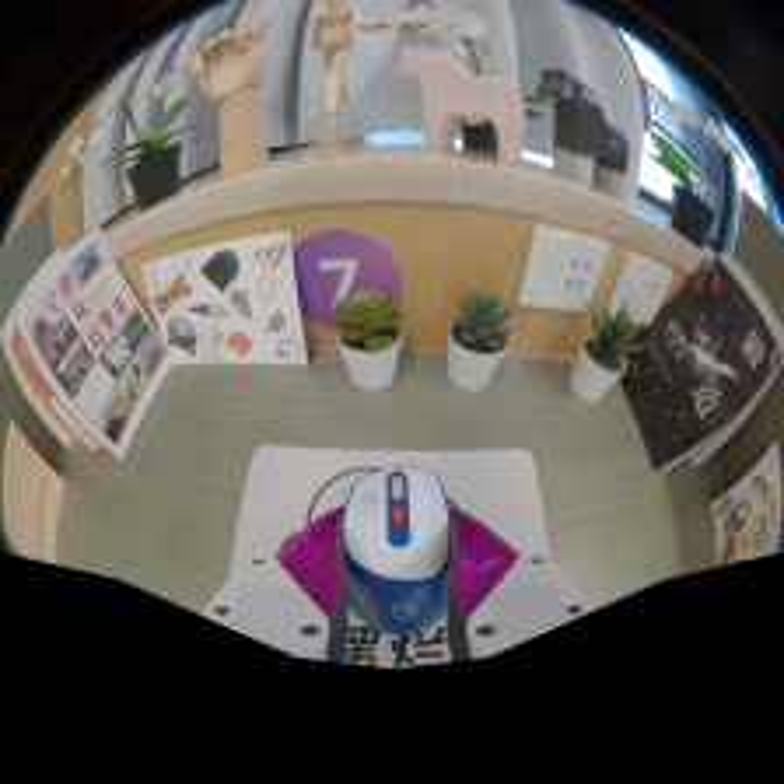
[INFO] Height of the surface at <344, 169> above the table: 203 mm
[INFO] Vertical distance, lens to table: 243 mm
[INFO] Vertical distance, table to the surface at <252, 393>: 0 mm
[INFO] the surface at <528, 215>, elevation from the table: 171 mm
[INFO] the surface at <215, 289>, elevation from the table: 99 mm
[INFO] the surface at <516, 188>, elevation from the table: 195 mm
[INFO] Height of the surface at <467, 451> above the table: 0 mm
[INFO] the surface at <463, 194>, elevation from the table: 182 mm
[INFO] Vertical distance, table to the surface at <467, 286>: 89 mm
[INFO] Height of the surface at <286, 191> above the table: 189 mm
